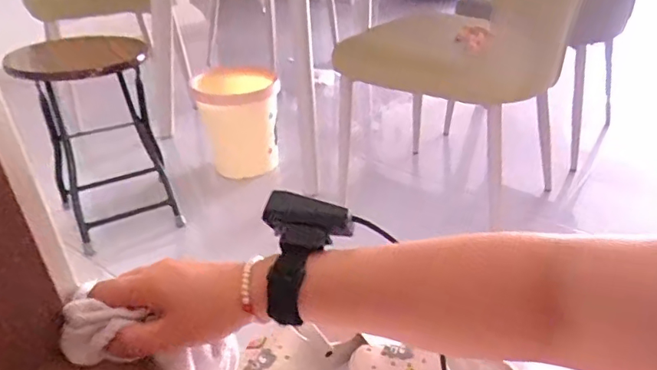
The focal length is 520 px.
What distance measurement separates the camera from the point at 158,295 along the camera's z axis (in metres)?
0.41

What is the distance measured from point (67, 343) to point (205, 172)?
1.49m

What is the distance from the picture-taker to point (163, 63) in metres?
1.99

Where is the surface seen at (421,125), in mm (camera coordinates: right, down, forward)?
(330, -212, 1819)

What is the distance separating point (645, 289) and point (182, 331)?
1.061 ft

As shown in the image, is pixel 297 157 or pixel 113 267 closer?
pixel 113 267

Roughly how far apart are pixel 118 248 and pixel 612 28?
5.247 ft

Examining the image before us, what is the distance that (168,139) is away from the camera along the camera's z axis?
2.04 meters

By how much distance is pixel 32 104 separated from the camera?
1.21 m

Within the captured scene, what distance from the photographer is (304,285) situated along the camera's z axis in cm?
39.2

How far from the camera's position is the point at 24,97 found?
119.3cm

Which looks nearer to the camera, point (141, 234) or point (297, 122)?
point (141, 234)

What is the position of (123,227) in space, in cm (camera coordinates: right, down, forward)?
(-52.4, 11.0, 138.3)

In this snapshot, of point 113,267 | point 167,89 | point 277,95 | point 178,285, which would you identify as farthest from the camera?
point 167,89

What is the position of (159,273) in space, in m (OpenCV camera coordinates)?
(-0.132, 0.069, 0.417)

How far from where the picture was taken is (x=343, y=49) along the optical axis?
1153 mm

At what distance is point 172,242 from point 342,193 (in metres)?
0.61

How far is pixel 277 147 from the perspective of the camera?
1.72m

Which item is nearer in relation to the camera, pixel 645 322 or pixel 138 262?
pixel 645 322

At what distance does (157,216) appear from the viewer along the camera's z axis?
4.618 ft

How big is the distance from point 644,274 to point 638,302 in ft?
0.06

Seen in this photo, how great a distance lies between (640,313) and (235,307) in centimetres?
27.9

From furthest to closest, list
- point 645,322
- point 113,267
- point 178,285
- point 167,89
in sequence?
point 167,89
point 113,267
point 178,285
point 645,322
